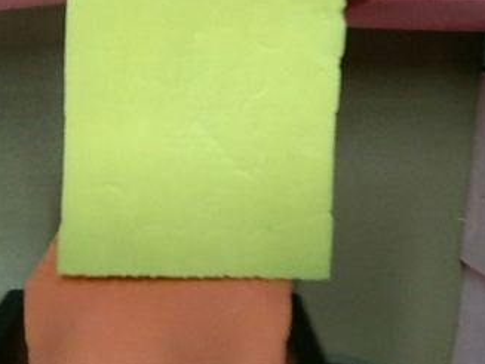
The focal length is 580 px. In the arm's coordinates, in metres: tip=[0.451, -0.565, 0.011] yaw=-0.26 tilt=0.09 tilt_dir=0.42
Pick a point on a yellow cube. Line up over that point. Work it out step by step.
Yellow cube: pixel (201, 128)
Going straight down, the gripper lands at: (153, 337)
Gap right in the picture ≈ 0.011 m
Gap up in the picture ≈ 0.062 m
Picture right, in the arm's axes = (cos(yaw), sin(yaw)) = (cos(-0.26), sin(-0.26)) = (0.966, -0.257)
Picture up, in the arm's axes = (-sin(yaw), cos(yaw)) = (0.257, 0.966)
Move = gap right × picture right + gap up × picture up = 0.011 × (0.966, -0.257) + 0.062 × (0.257, 0.966) = (0.027, 0.057) m
New position = tip + move = (0.451, -0.565) + (0.027, 0.057) = (0.478, -0.508) m
Length of the move = √(0.027² + 0.057²) = 0.063 m
Lined up before the move (within 0.02 m)? 0.063 ≥ 0.02, so no
